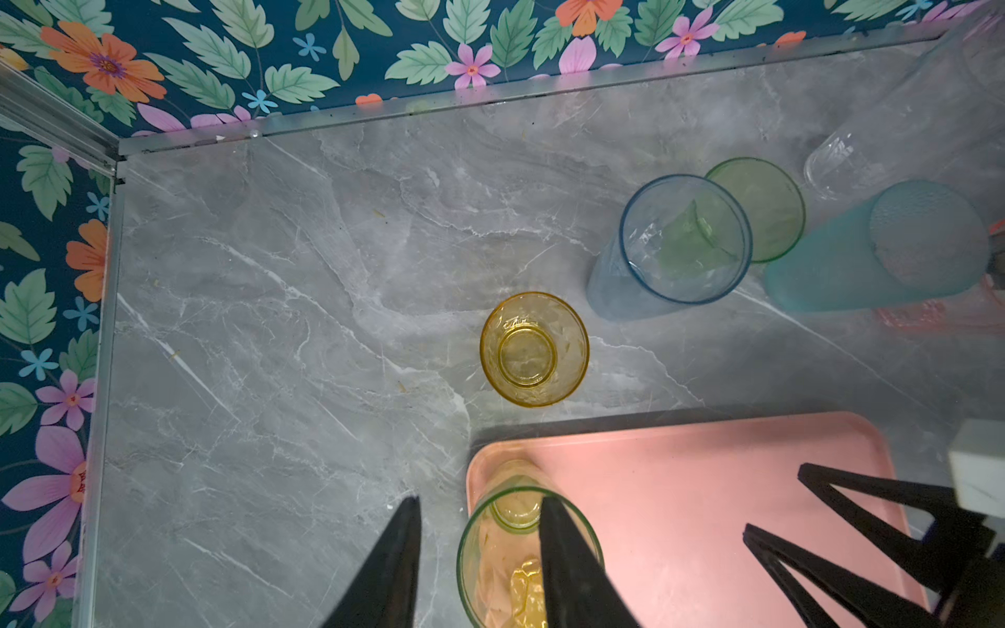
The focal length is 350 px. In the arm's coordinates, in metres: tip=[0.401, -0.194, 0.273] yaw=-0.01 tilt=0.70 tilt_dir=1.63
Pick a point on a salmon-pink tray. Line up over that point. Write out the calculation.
Salmon-pink tray: pixel (668, 489)
Where the gripper would land: (492, 436)
Gap right in the image ~ 0.164 m
Gap up in the image ~ -0.044 m
Image right, in the arm's axes = (cos(yaw), sin(yaw)) = (cos(-0.01), sin(-0.01)) = (1.000, -0.010)
Image up, in the arm's axes = (-sin(yaw), cos(yaw)) = (0.010, 1.000)
Move = gap right * image right + gap up * image up = 0.164 * (1.000, -0.010) + (-0.044) * (0.010, 1.000) = (0.164, -0.046) m
Target = tip + move = (0.401, -0.194) + (0.164, -0.046) = (0.565, -0.240) m
Distance to move = sqrt(0.164**2 + (-0.046)**2) = 0.170 m
Already lined up (within 0.02 m)? 0.170 >= 0.02, so no
